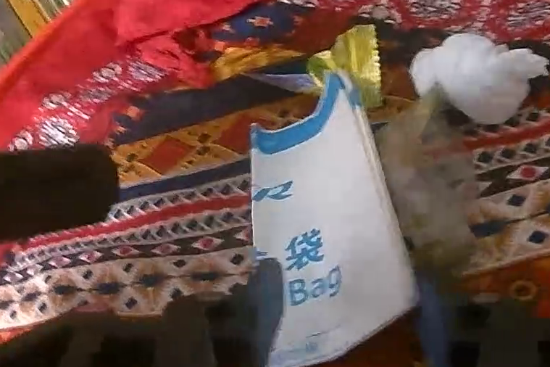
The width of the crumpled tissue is 31 mm.
